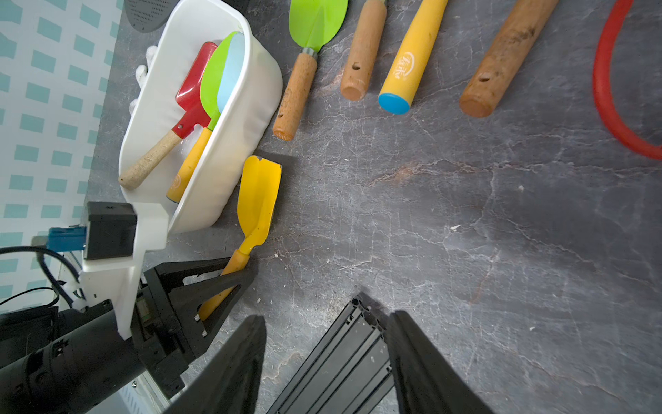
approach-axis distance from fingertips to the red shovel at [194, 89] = 27.2 cm
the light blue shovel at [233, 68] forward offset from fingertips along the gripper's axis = 24.0 cm
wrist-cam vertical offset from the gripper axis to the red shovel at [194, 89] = up: 7.3 cm
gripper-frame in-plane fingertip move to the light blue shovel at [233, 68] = left: 11.0 cm, then up: 9.5 cm
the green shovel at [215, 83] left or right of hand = left
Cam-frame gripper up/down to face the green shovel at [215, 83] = up
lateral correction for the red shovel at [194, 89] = left
